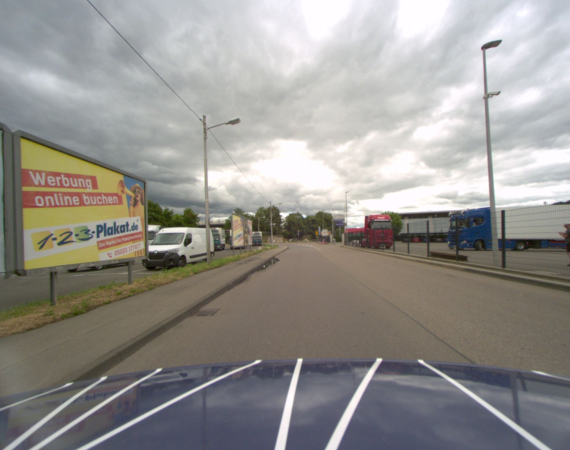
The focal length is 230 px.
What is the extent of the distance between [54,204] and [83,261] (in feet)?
4.80

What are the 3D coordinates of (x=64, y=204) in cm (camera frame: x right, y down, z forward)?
(-494, -44, 572)

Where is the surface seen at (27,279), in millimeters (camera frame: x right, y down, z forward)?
(-4962, 1086, 4860)

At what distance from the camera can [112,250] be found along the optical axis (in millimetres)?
7030

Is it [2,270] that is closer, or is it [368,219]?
[2,270]

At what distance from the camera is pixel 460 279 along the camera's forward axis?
8.04m

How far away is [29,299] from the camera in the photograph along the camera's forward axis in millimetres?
7619

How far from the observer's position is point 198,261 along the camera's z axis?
15.4 meters

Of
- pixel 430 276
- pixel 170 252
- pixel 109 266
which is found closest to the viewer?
pixel 109 266

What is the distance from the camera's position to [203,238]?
53.5 ft

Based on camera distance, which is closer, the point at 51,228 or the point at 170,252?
the point at 51,228

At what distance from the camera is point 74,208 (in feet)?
19.5

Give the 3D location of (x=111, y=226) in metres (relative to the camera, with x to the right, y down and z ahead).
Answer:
(-4.89, 0.08, 7.05)

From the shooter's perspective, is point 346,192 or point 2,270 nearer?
point 2,270

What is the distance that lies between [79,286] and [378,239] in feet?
68.3

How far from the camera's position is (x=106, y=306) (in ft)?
19.6

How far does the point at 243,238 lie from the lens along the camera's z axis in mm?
21861

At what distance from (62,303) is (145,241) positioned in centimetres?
274

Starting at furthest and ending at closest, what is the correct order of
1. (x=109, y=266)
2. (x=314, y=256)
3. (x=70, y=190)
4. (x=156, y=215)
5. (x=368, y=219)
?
(x=156, y=215), (x=368, y=219), (x=314, y=256), (x=109, y=266), (x=70, y=190)

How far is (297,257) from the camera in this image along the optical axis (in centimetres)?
2098

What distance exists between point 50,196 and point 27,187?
0.44 meters

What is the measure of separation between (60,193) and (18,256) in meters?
1.60

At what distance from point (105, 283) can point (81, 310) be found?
18.0 ft
